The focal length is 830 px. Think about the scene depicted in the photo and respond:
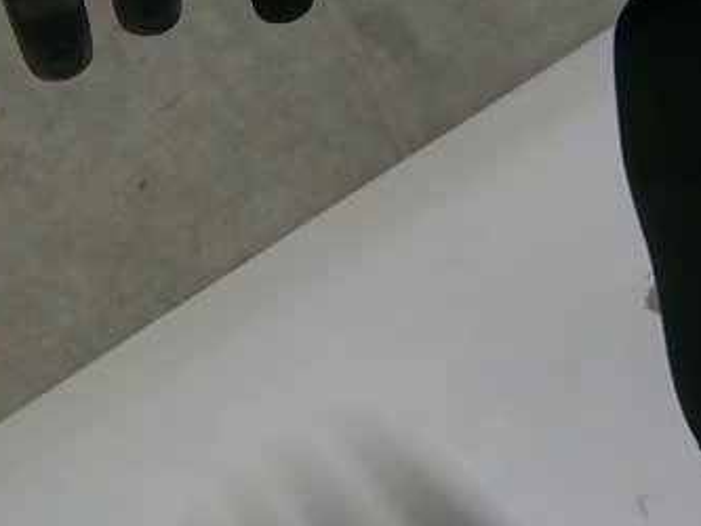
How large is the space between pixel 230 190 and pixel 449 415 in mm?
432

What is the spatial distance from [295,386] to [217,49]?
367 millimetres

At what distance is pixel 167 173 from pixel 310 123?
128 millimetres

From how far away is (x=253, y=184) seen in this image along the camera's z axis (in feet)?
2.310

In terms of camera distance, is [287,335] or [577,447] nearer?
[577,447]

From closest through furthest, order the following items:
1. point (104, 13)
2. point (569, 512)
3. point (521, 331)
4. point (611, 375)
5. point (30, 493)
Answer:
1. point (569, 512)
2. point (611, 375)
3. point (521, 331)
4. point (30, 493)
5. point (104, 13)

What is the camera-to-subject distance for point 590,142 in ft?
1.645

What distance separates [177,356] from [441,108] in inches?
13.17

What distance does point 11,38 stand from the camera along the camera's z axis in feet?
2.059

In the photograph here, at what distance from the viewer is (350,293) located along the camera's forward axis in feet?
1.587

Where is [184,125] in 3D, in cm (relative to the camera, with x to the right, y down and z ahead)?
(-13.6, -11.1, 67.9)

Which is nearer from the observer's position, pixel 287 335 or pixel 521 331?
pixel 521 331

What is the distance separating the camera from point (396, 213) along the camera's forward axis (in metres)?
0.589

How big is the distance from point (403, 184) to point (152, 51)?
0.735 feet

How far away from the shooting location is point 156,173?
0.679m

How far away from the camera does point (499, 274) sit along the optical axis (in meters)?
0.399

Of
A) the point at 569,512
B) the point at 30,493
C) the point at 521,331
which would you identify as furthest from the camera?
the point at 30,493

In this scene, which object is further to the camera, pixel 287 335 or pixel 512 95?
pixel 512 95

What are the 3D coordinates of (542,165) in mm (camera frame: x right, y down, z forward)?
(115, -58, 513)

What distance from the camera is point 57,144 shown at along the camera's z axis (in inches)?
25.68

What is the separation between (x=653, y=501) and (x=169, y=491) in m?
0.230

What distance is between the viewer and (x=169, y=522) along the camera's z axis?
0.344 meters

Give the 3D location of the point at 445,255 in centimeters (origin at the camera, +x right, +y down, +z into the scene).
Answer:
(5.1, -0.3, 45.7)
